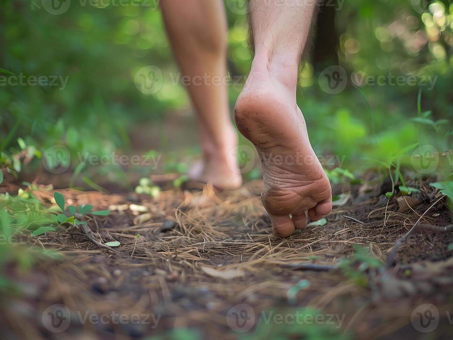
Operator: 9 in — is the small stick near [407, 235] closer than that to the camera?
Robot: No.
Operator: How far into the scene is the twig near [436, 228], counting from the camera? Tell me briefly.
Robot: 21.4 in, roughly.
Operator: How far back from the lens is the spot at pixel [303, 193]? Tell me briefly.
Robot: Looks like 25.8 in.
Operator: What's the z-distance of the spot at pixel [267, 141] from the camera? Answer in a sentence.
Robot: It's 25.2 in away.
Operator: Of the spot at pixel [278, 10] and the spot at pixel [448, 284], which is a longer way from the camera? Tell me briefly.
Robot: The spot at pixel [278, 10], I'd say.
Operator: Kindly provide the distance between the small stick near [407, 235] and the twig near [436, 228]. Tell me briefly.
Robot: Close to 1.4 in.
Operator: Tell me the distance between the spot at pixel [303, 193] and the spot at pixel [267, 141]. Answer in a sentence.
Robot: It's about 3.9 in.
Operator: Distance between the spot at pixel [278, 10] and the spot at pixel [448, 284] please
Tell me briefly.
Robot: approx 19.3 in
